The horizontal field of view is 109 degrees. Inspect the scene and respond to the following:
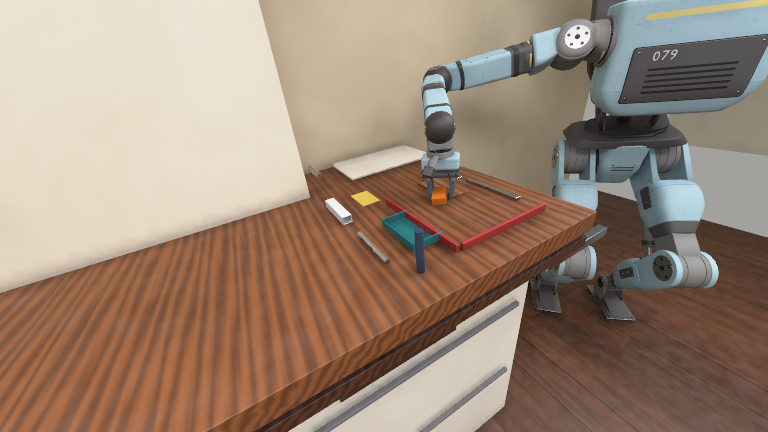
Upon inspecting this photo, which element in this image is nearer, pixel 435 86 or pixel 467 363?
pixel 467 363

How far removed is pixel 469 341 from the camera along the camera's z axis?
0.722 m

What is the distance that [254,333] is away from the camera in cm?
43.2

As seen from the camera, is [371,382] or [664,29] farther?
[664,29]

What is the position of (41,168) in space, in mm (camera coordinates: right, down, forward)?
(-698, -97, 562)

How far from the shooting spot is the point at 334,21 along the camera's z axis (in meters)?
0.923

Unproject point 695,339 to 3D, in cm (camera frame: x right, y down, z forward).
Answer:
(138.1, 54.8, 122.2)

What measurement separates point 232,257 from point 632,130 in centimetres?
140.2

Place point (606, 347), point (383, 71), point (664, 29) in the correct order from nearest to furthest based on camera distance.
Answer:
point (664, 29) < point (383, 71) < point (606, 347)

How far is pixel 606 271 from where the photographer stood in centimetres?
162.9

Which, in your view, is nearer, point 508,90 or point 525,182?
point 508,90

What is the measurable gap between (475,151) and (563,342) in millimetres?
1014

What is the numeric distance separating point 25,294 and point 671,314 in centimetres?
231.0

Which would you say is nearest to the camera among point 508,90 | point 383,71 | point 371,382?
point 371,382

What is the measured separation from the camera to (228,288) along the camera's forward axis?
0.532 metres

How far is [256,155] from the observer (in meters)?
0.750

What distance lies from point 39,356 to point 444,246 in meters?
0.705

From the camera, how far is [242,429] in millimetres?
344

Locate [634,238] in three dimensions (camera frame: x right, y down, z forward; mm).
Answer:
(1691, 152, 1860)

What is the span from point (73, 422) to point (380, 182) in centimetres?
77.8

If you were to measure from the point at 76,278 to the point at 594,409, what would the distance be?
1.645 m

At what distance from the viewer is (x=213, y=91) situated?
652mm

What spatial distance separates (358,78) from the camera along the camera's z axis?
103.3 centimetres
